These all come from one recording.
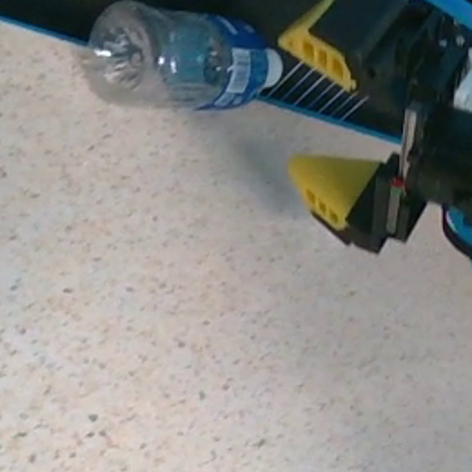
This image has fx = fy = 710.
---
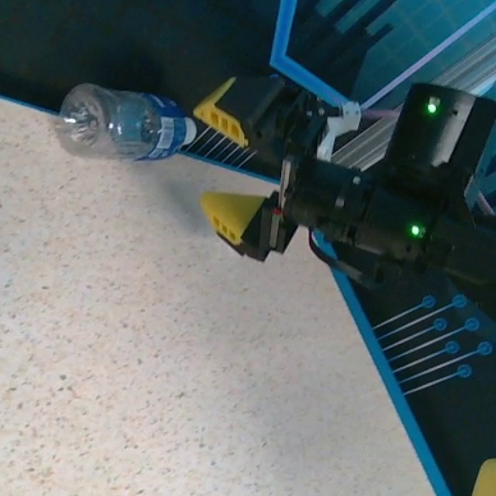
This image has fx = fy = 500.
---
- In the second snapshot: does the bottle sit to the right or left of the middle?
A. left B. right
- A.
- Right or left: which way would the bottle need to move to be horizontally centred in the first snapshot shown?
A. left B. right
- B.
